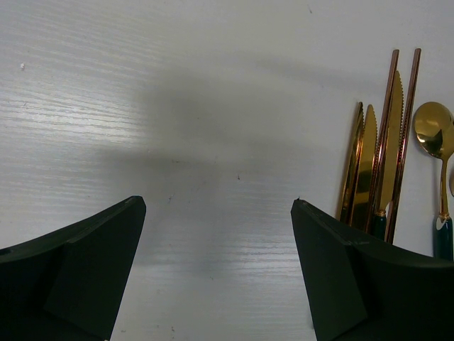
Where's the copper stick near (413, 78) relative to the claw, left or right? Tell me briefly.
Looks like right.
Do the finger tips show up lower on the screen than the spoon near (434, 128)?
Yes.
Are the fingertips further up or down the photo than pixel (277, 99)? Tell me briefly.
The fingertips are further down in the photo.
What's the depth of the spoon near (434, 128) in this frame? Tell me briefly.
Estimated at 230 millimetres.
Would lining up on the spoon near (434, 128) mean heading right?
yes
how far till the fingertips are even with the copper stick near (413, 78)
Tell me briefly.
Approximately 117 millimetres.
